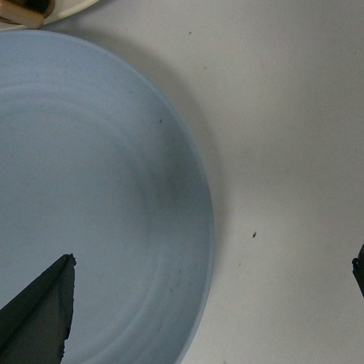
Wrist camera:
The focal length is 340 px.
the point at [27, 159] observed depth: 205 millimeters
camera depth of the blue plate at [34, 209]: 201 millimeters
estimated 3D distance, the point at [171, 242] to the blue plate at [34, 209]: 85 millimeters
the point at [243, 292] range from camera: 187 millimeters
